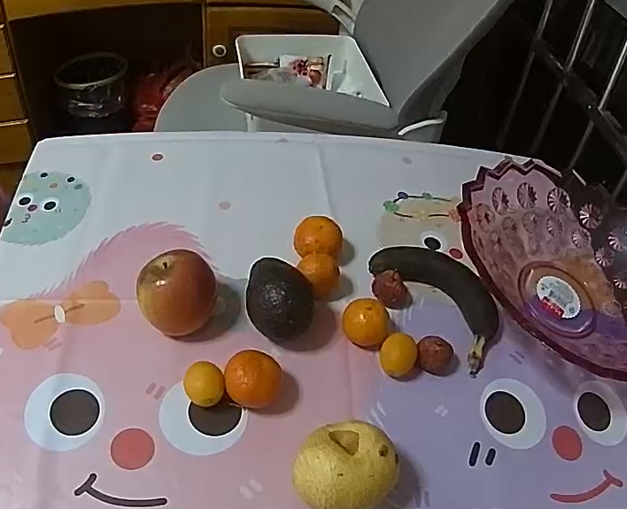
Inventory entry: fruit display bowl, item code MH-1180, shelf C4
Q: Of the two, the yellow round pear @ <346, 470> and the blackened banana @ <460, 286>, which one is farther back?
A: That would be the blackened banana.
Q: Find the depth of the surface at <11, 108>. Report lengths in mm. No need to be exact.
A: 1299 mm.
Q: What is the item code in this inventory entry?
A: MH-1180
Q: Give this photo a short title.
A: Fruit on a cartoon tablecloth
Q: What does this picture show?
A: Various fruits are spread out on a table with a colorful cartoon-face cloth, next to a pink see-through bowl.
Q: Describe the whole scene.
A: A table covered with a cloth printed with smiling cartoon faces holds an assortment of fruit, with a pink transparent bowl on the right. Behind the table are a gray chair with a white tray on it, wooden drawers and a waste bin.
